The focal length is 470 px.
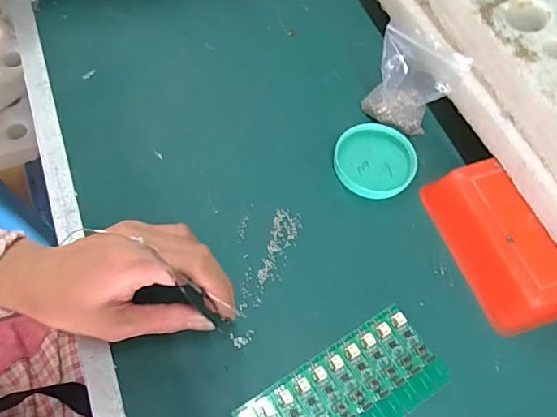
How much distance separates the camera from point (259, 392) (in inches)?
12.42

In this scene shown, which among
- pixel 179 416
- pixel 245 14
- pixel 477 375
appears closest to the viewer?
pixel 179 416

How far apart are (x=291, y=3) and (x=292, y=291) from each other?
11.98 inches

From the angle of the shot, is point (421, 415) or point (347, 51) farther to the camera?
point (347, 51)

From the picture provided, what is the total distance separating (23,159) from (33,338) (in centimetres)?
26.0

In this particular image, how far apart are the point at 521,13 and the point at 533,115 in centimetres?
8.4

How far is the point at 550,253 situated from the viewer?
0.337 m

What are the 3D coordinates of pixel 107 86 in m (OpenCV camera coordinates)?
(-0.154, -0.110, 0.417)

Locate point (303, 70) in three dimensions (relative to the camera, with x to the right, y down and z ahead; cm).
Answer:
(2.3, -13.2, 45.2)

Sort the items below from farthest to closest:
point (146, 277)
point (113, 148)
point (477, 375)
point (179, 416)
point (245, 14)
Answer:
1. point (245, 14)
2. point (113, 148)
3. point (477, 375)
4. point (179, 416)
5. point (146, 277)

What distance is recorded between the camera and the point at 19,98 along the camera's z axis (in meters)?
0.632

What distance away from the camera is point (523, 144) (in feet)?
1.122

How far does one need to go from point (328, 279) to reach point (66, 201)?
0.213 meters

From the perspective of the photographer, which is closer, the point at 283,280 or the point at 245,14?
the point at 283,280

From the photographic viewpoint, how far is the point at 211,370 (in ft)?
1.043

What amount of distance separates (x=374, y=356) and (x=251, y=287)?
100mm

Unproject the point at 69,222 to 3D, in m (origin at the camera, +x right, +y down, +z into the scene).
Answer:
(-0.161, 0.011, 0.355)

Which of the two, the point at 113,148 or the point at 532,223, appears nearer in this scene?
the point at 532,223

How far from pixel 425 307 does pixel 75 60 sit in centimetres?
36.9

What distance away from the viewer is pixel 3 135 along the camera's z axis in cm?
62.2

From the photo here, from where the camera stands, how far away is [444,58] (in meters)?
0.363

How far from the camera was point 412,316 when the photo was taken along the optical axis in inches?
13.77

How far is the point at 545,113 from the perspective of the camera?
1.038ft
